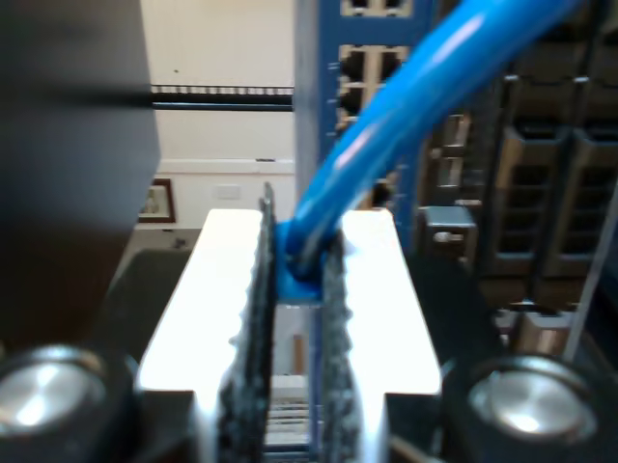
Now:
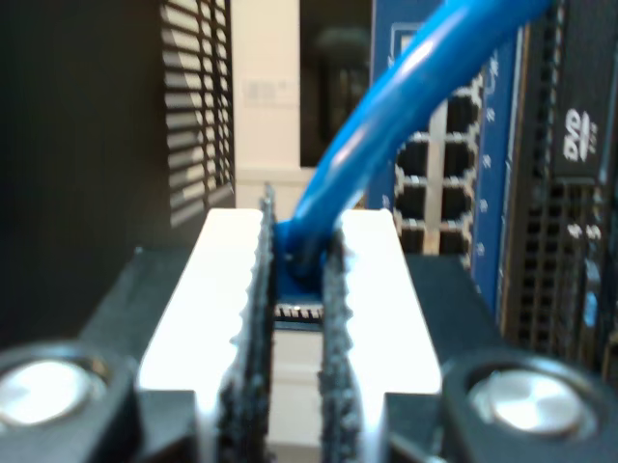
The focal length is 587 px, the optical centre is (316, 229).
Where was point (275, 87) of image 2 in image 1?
out of view
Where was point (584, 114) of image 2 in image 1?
out of view
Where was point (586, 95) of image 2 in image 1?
out of view
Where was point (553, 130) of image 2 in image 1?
out of view
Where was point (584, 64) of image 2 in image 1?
out of view
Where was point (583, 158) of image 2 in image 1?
out of view
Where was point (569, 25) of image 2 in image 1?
out of view
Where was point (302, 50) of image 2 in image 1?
out of view
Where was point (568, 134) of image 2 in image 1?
out of view
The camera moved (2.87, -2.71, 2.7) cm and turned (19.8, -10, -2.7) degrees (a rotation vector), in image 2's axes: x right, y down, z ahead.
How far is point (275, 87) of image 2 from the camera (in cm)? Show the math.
Same point in image 1: out of view, so can't triangulate
Estimated depth ≈ 107.8 cm
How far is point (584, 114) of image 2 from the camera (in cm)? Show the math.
Same point in image 1: out of view, so can't triangulate
Estimated depth ≈ 18.0 cm
